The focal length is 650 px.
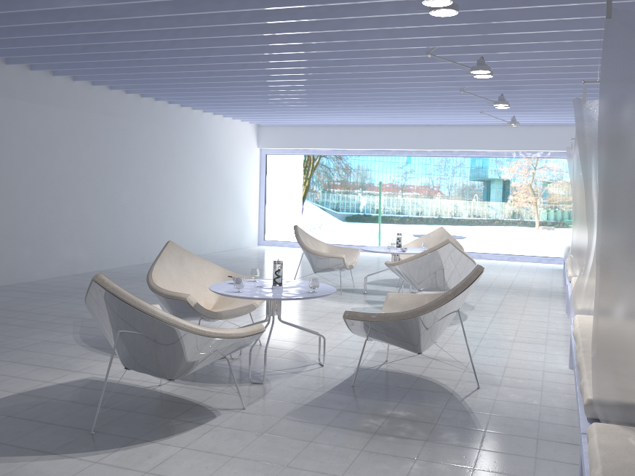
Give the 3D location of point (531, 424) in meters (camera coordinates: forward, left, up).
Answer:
(3.32, -1.11, -0.97)

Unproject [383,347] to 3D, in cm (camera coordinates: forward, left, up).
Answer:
(489, -50, -83)

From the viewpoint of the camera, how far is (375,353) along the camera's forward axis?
471cm

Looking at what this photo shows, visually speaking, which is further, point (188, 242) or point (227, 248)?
point (227, 248)

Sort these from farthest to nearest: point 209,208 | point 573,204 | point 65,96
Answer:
point 209,208, point 65,96, point 573,204

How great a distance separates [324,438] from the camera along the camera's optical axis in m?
3.07

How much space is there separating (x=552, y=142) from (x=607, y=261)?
9.51m

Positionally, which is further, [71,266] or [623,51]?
[71,266]

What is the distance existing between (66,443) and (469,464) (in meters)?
1.80

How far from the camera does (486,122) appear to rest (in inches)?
440

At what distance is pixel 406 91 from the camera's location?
26.6 ft

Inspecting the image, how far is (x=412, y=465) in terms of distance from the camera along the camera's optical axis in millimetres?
2787

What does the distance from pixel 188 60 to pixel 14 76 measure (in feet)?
6.95

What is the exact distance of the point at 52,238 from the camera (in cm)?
801

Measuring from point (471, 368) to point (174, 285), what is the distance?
7.26 ft

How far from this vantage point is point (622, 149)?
2.26 meters

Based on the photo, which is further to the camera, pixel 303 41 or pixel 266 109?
pixel 266 109

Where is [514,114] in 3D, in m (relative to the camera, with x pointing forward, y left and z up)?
(10.00, -3.09, 1.94)

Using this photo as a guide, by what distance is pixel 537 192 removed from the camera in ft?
42.6

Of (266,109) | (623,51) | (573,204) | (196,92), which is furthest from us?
(266,109)

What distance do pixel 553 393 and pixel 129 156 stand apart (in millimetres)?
7167

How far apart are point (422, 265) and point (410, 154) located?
6314 millimetres

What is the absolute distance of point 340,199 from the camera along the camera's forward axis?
47.5 feet
